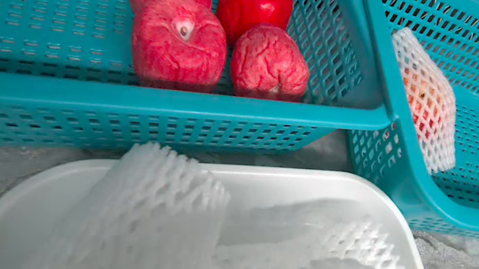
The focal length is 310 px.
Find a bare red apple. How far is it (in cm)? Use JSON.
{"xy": [179, 38], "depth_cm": 22.0}
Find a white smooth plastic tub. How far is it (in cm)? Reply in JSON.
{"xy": [25, 214], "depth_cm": 14.7}
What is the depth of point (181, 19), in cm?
22.6
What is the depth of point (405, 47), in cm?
28.3
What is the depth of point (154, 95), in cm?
14.6
